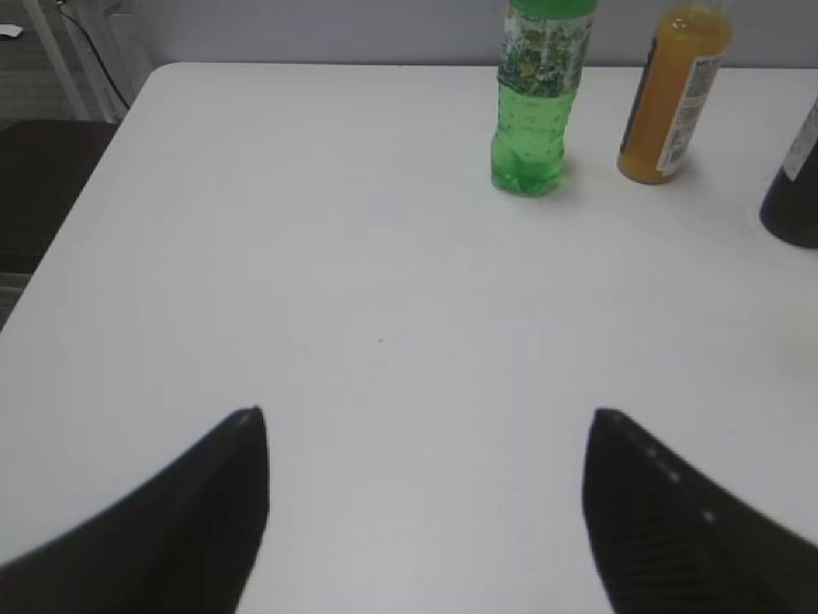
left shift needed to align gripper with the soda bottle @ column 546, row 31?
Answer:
No
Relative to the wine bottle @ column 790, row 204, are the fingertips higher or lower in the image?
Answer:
Lower
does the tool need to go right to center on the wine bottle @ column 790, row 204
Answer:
Yes
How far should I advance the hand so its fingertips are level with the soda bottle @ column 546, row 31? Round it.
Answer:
12 in
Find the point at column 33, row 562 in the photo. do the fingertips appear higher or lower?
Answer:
Higher
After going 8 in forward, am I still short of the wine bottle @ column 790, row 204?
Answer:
Yes
